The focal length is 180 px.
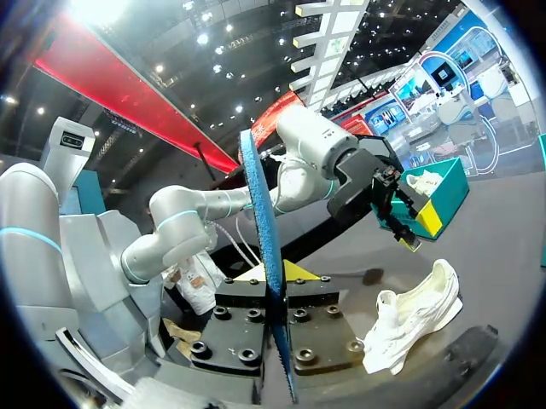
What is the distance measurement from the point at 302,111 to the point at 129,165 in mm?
7439

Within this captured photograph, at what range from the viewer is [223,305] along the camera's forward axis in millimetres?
75

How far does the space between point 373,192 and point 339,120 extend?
7.757 m

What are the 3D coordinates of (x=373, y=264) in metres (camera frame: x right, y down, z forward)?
(0.336, 0.237, 0.536)

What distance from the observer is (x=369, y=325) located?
1.007 feet

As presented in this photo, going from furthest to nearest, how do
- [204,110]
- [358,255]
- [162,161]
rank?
[162,161]
[204,110]
[358,255]

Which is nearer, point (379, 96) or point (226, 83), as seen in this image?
point (226, 83)

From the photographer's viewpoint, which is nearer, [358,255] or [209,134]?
[358,255]

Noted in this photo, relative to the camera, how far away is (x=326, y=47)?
15.355 feet

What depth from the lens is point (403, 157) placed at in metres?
4.878

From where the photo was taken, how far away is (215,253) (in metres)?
2.624

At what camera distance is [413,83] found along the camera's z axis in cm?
437.3

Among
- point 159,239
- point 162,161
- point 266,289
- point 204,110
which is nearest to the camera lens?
point 266,289

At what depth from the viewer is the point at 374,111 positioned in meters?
6.266

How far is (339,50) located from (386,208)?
7.635 metres

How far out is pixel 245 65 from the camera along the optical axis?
4645mm

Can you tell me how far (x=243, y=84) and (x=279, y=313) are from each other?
6613 millimetres

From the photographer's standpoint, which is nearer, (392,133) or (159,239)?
(159,239)

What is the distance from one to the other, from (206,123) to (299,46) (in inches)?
169.58

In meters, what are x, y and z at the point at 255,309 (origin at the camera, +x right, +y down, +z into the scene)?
(-0.010, 0.051, 0.070)

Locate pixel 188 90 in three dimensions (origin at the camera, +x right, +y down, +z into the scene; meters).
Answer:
(-2.796, -3.339, 4.497)

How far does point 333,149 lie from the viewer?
0.918ft

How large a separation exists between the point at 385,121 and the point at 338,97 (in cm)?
228.3
